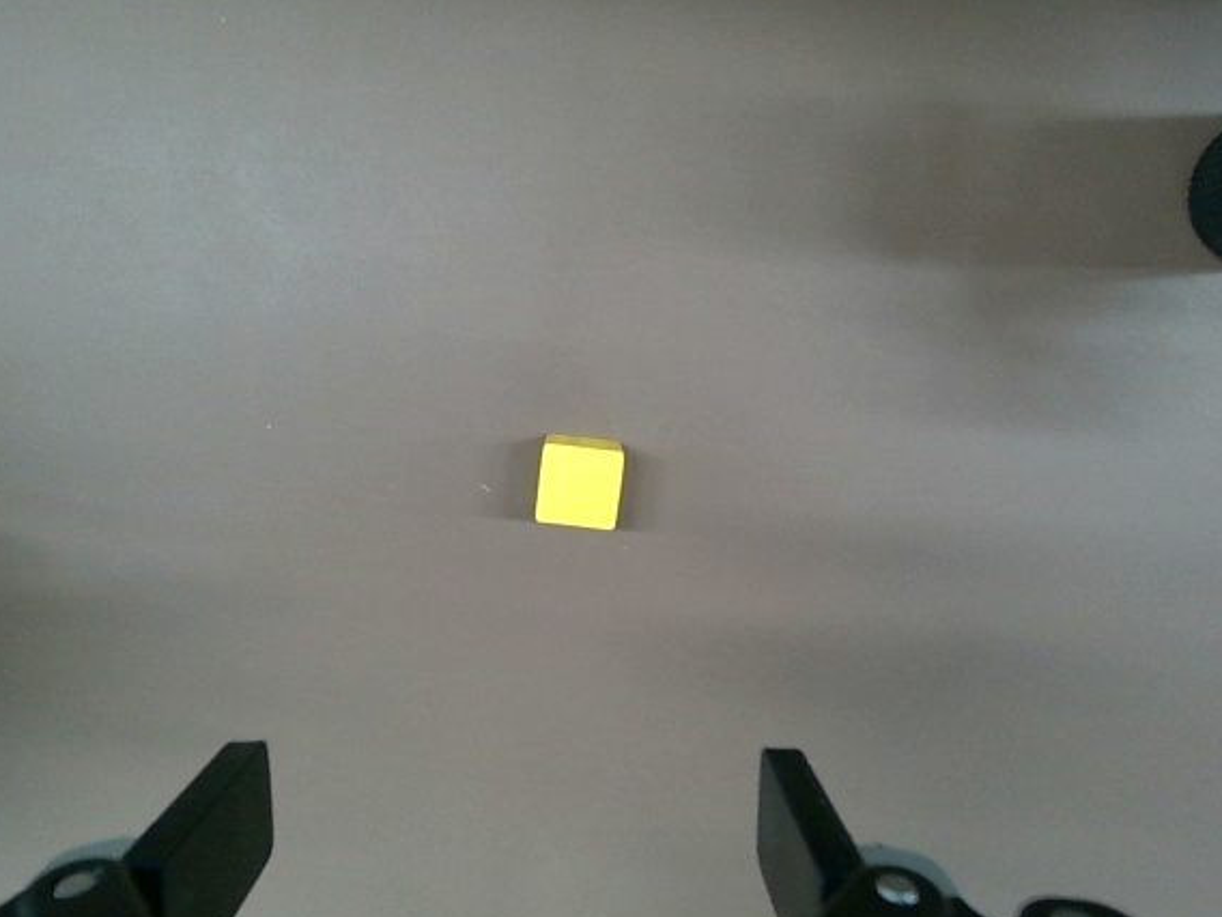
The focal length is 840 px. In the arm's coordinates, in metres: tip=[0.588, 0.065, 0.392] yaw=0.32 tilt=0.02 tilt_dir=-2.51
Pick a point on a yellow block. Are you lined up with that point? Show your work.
Yellow block: pixel (579, 468)
Spot straight below the gripper: (568, 491)
Error right in the picture ≈ 0.007 m
Error up in the picture ≈ 0.016 m
Picture right, in the arm's axes = (cos(yaw), sin(yaw)) = (cos(0.32), sin(0.32)) = (0.949, 0.315)
Picture up, in the arm's axes = (-sin(yaw), cos(yaw)) = (-0.315, 0.949)
Move = error right · picture right + error up · picture up = 0.007 · (0.949, 0.315) + 0.016 · (-0.315, 0.949) = (0.002, 0.017) m
Target = tip + move = (0.588, 0.065) + (0.002, 0.017) = (0.590, 0.082) m
Length of the move = √(0.002² + 0.017²) = 0.017 m
Lined up (within 0.02 m)? 0.017 < 0.02, so yes
